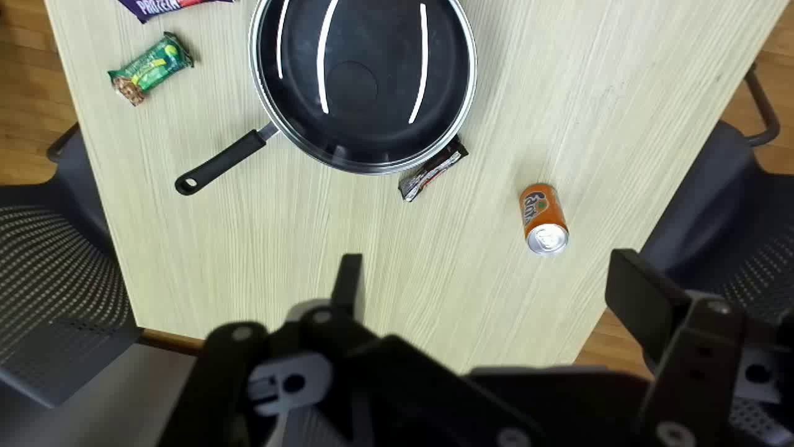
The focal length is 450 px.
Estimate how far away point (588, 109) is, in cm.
60.2
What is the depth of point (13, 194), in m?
1.005
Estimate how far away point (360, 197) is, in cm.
72.9
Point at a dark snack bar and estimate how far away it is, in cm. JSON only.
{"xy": [433, 168], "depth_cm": 65.5}
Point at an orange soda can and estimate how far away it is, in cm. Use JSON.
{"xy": [545, 218], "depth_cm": 60.3}
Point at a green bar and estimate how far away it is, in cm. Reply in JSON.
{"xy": [152, 67], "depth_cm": 62.0}
